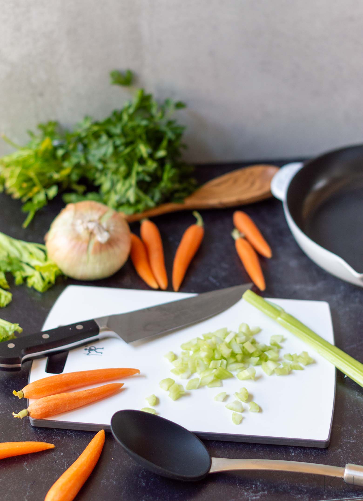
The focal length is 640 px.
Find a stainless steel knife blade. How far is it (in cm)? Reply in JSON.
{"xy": [170, 315], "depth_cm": 66.0}
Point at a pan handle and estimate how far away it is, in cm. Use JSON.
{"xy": [284, 179], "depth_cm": 82.9}
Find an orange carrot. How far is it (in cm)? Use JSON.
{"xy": [71, 381], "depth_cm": 58.9}
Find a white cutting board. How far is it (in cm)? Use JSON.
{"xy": [199, 411], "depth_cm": 57.9}
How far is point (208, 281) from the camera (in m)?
0.731
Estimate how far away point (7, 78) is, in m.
0.804
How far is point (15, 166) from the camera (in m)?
0.811
